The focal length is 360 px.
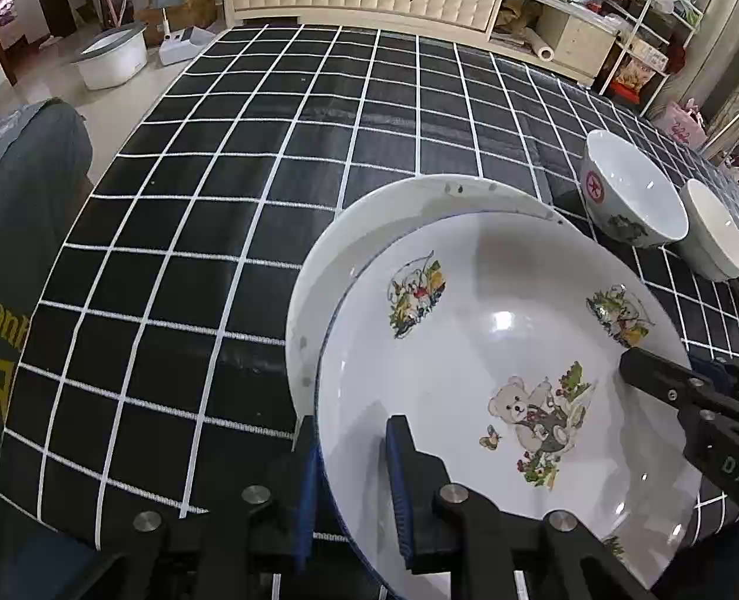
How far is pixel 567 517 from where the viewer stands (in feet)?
0.195

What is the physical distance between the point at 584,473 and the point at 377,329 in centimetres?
10.9

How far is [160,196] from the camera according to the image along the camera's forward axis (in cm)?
21.4

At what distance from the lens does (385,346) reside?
0.128 meters

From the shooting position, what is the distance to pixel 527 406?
0.446 ft

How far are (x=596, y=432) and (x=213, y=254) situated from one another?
0.727ft

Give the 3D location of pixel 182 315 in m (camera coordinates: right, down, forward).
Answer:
(-0.102, 0.007, 0.178)

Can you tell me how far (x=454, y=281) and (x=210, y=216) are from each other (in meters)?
0.156

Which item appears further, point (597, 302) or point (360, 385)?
point (597, 302)

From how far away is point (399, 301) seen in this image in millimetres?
135

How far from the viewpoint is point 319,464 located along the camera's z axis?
0.089 meters

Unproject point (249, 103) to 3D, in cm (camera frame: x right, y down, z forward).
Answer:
(-10.2, -17.5, 27.0)

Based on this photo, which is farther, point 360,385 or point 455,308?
point 455,308

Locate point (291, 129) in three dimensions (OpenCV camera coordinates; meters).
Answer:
(-0.059, -0.134, 0.256)

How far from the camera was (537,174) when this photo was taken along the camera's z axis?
0.269 m

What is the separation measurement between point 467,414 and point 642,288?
0.107 m

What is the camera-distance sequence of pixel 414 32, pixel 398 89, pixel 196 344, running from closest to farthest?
pixel 196 344 < pixel 398 89 < pixel 414 32

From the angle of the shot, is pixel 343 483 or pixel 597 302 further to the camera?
pixel 597 302

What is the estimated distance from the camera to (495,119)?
29.9cm

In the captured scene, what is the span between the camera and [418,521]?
6.6cm

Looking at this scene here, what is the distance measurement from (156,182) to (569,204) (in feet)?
1.051

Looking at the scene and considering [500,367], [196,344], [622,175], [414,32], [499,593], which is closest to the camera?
[499,593]

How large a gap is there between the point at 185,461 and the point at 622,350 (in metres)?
0.220
